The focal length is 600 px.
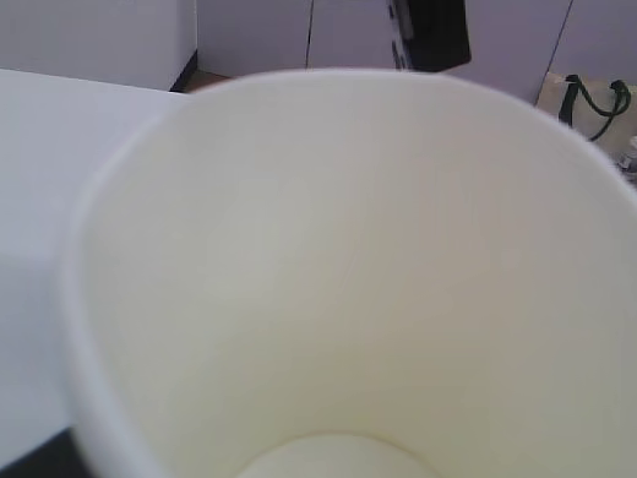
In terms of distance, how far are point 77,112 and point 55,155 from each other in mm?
55

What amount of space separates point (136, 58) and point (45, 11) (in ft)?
1.280

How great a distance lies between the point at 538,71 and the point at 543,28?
14.1cm

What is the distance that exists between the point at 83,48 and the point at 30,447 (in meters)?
0.905

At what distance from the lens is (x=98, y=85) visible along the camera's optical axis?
1.467 ft

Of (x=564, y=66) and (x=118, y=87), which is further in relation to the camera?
(x=564, y=66)

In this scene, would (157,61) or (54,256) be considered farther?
(157,61)

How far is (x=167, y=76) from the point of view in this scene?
1.473 m

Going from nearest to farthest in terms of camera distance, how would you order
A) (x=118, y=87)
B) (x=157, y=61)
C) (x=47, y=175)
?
(x=47, y=175) → (x=118, y=87) → (x=157, y=61)

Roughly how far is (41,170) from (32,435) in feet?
0.589

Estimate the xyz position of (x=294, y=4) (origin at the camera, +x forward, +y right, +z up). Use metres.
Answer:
(1.650, -0.066, 0.651)

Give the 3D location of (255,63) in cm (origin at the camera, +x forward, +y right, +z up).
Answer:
(175.4, -18.5, 51.7)

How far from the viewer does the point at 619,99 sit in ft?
6.365

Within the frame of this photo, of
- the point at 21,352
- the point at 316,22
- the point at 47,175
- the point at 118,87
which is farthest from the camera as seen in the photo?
the point at 316,22

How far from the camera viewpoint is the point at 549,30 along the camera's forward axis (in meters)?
1.800

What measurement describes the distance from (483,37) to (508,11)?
0.100 metres

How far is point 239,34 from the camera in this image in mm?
1698

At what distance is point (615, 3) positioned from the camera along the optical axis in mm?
1759

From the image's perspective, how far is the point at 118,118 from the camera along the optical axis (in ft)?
1.363

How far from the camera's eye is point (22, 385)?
0.249m

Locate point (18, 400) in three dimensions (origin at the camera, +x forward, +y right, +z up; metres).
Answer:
(0.245, -0.117, -0.063)

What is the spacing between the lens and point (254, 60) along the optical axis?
1751 millimetres
